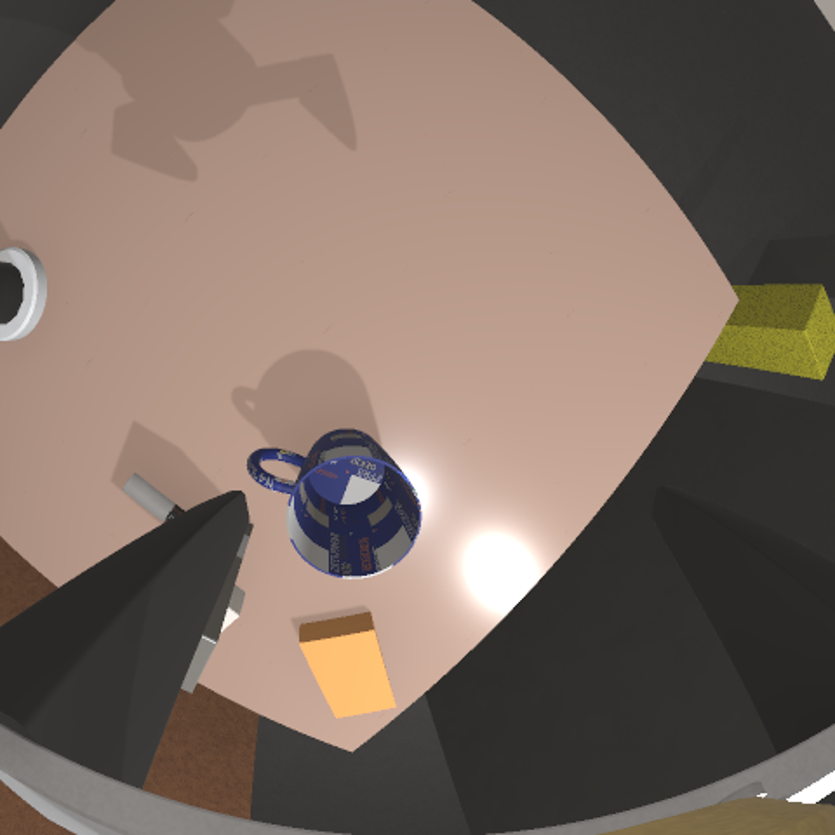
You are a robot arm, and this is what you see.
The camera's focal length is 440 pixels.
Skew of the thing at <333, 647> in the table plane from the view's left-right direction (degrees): 81
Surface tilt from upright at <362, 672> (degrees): 79
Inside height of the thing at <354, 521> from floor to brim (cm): 11.1
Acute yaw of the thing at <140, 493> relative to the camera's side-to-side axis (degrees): 40
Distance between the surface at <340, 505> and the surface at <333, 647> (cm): 15.1
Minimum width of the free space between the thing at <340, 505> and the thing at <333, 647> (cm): 12.1
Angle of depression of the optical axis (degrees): 74
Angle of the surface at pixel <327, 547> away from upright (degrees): 4
